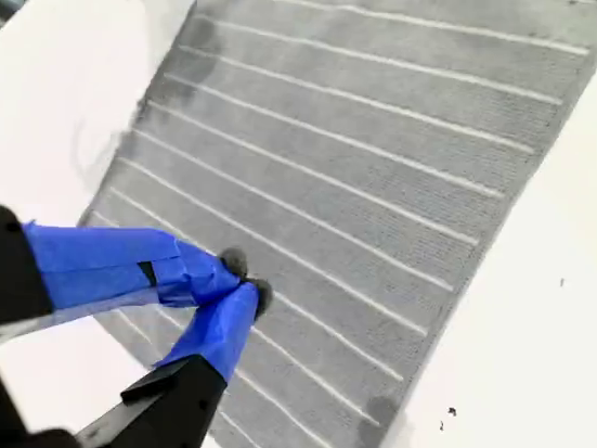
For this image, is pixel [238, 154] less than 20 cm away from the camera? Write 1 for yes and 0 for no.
0
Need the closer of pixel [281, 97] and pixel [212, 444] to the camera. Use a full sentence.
Of pixel [281, 97] and pixel [212, 444], nearest the camera position is pixel [212, 444].
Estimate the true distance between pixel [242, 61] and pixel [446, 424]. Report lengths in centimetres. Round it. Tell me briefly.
Straight-line distance, pixel [242, 61] to pixel [446, 424]: 26 cm.
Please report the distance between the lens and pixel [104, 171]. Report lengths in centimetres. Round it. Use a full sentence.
By my estimate, pixel [104, 171] is 39 cm from the camera.
